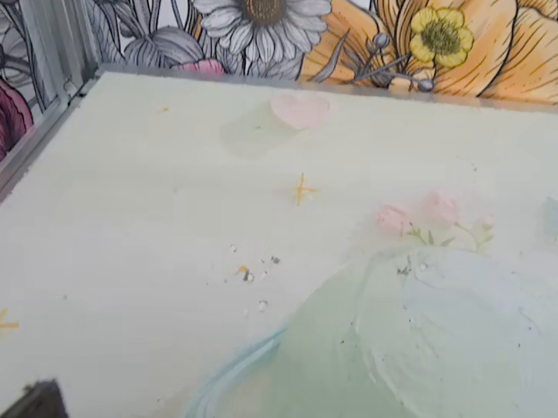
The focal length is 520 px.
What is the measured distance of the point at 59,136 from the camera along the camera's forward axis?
440 mm

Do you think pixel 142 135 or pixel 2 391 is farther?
pixel 142 135

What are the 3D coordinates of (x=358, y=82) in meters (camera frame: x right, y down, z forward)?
(0.081, -0.121, 0.509)

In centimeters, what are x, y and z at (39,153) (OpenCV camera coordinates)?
(-18.4, -4.4, 42.6)

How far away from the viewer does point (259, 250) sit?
356 millimetres

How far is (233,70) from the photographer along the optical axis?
527 millimetres

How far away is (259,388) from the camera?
29.3 cm

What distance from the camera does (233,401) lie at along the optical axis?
0.290m

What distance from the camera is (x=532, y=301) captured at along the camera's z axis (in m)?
0.322

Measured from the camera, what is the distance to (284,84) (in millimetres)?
514

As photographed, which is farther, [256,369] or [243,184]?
[243,184]

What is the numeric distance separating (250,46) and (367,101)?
0.130 m

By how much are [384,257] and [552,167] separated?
169mm

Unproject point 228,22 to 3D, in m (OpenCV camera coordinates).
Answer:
(-0.048, -0.170, 0.491)

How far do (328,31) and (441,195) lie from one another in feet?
0.623

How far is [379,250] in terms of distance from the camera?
353 millimetres

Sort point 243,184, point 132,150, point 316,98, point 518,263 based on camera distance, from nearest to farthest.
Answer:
point 518,263 < point 243,184 < point 132,150 < point 316,98

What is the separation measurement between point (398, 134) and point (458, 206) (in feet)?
0.280

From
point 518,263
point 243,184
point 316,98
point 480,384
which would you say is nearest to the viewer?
point 480,384

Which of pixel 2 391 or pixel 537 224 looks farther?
pixel 537 224

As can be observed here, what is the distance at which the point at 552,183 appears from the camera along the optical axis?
1.282ft

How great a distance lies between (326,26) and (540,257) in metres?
0.267

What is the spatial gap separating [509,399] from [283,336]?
0.125m
